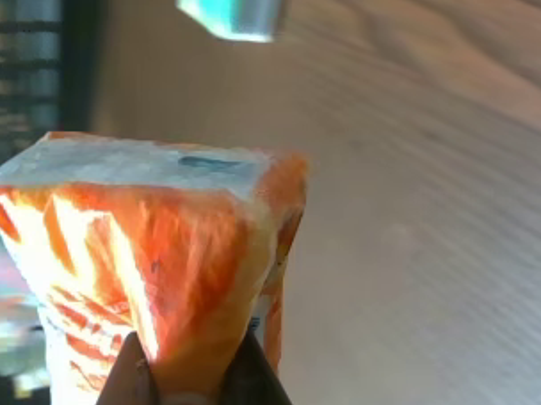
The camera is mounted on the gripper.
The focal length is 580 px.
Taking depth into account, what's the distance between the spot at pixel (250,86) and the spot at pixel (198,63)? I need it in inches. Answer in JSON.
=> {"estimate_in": 2.5}
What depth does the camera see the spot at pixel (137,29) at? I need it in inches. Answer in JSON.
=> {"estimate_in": 16.9}
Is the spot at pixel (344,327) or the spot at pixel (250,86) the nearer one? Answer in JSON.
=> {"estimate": "spot at pixel (344,327)"}
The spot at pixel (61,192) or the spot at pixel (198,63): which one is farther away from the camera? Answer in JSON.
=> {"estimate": "spot at pixel (198,63)"}
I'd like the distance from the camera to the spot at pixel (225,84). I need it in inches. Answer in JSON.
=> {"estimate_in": 12.5}
